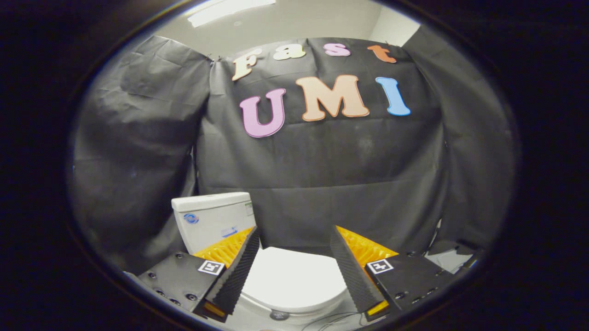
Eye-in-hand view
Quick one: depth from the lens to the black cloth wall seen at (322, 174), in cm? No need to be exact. About 70 centimetres from the camera.
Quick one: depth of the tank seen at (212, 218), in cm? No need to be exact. About 42 centimetres from the camera.
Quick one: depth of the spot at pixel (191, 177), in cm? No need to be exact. About 77 centimetres from the camera.
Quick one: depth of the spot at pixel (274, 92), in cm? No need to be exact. About 73 centimetres from the camera.
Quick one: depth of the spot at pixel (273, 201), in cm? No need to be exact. About 75 centimetres from the camera.
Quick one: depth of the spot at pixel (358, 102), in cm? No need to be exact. About 63 centimetres from the camera.
